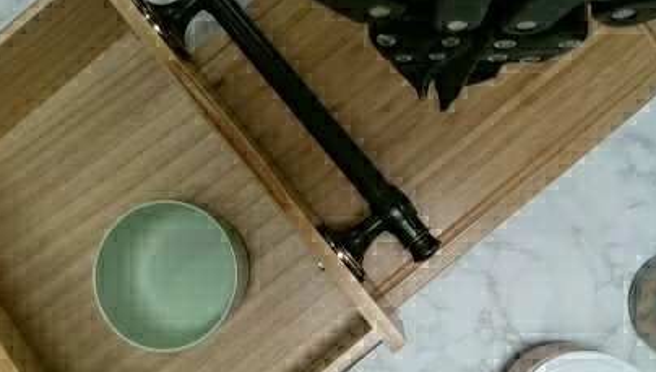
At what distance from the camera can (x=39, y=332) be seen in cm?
43.8

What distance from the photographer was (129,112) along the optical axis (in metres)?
0.450

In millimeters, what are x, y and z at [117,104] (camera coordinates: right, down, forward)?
(-187, -72, 452)

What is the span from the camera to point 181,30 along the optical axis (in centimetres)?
40.8

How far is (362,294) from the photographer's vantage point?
0.327 meters

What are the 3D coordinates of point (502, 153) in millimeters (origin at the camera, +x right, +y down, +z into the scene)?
(149, -28, 424)

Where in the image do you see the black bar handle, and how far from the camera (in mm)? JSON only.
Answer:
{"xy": [312, 117], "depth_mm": 374}

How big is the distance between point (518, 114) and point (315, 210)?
0.192m

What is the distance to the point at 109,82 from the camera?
1.494 ft

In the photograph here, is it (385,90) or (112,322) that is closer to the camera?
(112,322)

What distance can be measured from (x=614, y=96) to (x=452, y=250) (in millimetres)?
189

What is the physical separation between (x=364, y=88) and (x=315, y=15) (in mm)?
82

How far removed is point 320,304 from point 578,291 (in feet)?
0.716

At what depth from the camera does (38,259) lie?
0.444 metres

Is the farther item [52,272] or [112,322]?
[52,272]

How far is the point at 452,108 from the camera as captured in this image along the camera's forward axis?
433 millimetres

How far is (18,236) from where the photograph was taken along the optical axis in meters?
0.448
